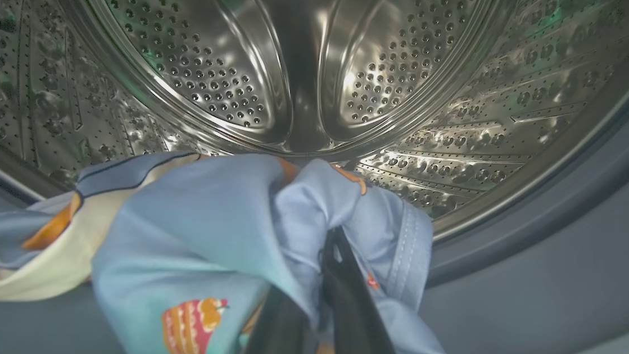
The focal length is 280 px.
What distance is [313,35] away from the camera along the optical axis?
1.131ft

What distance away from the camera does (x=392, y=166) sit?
0.40 meters

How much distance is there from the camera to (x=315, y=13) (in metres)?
0.33

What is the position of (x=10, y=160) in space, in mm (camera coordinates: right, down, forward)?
(-152, -8, 136)

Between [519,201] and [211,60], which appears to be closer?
[519,201]

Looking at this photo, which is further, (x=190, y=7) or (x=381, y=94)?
(x=381, y=94)

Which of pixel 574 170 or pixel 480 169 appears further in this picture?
pixel 480 169

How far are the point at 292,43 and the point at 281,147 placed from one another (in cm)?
16.6

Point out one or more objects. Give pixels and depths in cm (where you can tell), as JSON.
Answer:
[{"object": "light-blue printed garment", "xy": [203, 217]}, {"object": "grey gasket", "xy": [557, 262], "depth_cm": 12.3}, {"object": "steel drum", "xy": [304, 65], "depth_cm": 37.1}]

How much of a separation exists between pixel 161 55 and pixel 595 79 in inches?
19.05

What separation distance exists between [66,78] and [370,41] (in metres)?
0.35

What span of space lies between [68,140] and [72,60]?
0.339ft

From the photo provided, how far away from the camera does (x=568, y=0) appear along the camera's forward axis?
24.9 cm

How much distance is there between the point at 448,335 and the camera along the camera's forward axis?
0.14 metres

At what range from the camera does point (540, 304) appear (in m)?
0.12

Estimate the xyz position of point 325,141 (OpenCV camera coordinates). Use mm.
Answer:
(18, -59, 458)

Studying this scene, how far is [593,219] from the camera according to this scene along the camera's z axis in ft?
0.39

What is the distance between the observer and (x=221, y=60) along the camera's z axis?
37.8 cm
